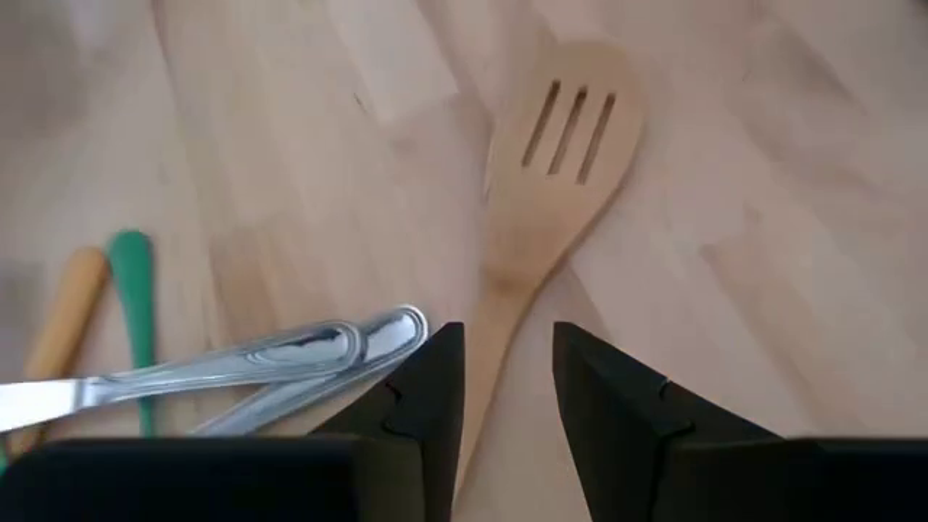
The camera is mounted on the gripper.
### Does a band rising from the image's bottom edge touch the cutlery at column 218, row 369 before it touches the wooden spatula at column 544, row 173?
Yes

### Does a push to the right in the image carry the wooden spatula at column 544, row 173 away from or toward the cutlery at column 218, row 369?
Away from

### To get the cutlery at column 218, row 369 sliding toward the wooden spatula at column 544, row 173, which side of it do I hit, right or left, camera view?
Left

### Treating the picture as a map oriented with south at the top, which is further south: the wooden spatula at column 544, row 173 or the cutlery at column 218, row 369?
The wooden spatula

